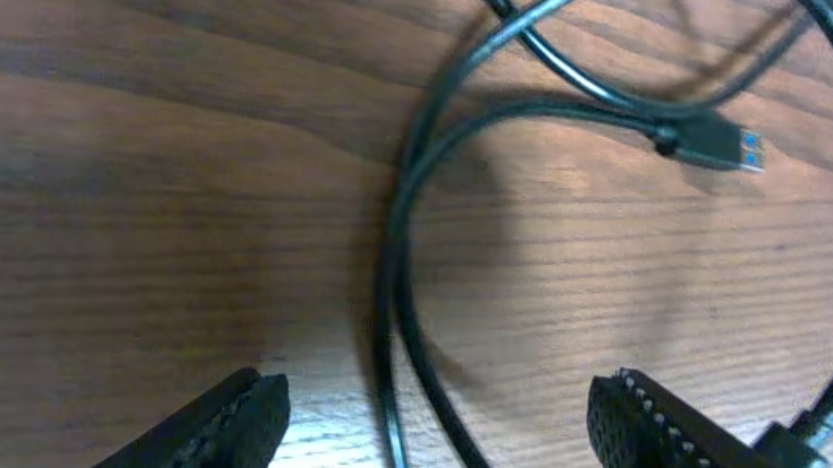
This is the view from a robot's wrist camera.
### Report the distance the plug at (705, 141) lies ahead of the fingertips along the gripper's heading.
7.4 cm along the approach axis.

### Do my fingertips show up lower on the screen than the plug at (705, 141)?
Yes.

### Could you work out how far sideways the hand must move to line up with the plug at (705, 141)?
About 7.9 cm to the right, I think.

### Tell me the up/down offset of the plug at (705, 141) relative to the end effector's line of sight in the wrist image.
Should be 2.7 cm up.

